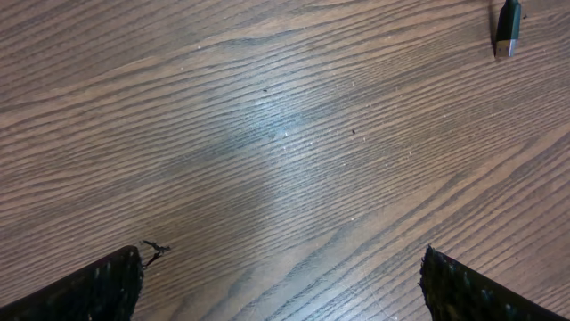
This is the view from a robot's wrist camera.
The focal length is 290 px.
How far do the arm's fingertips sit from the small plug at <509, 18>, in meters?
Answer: 0.263 meters.
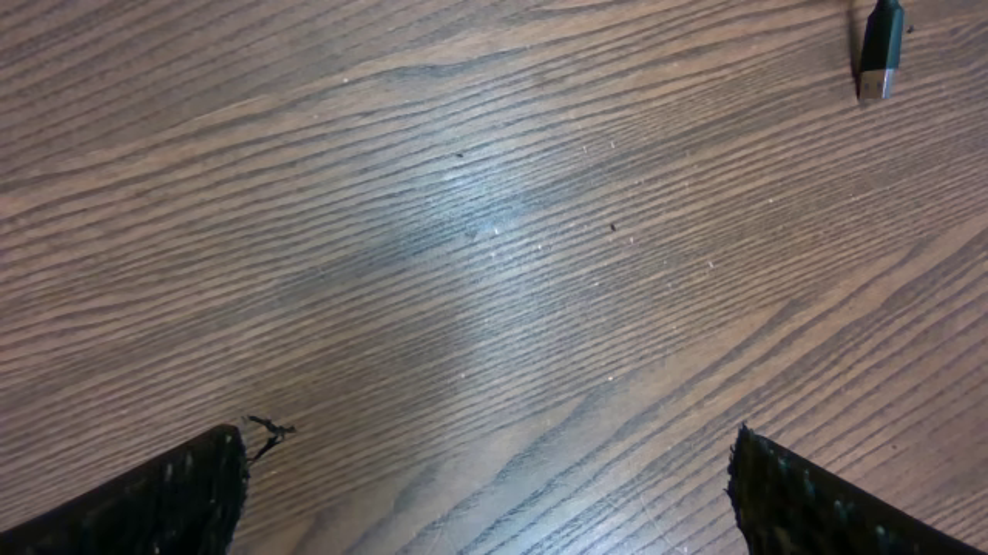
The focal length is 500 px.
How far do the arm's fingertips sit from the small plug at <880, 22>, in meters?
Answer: 0.266 meters.
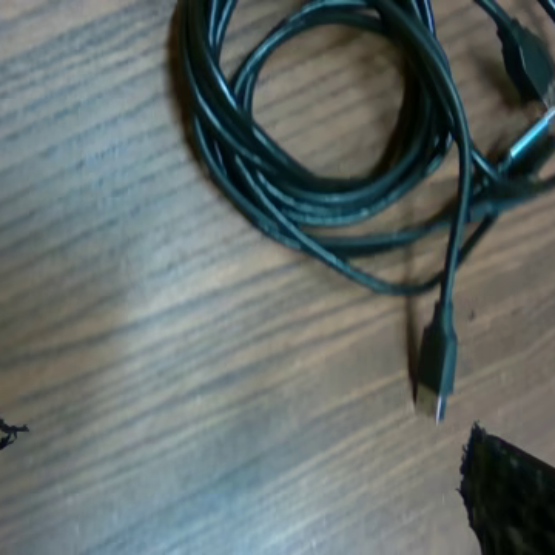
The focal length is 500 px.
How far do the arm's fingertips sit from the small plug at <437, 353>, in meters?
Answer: 0.130 meters.
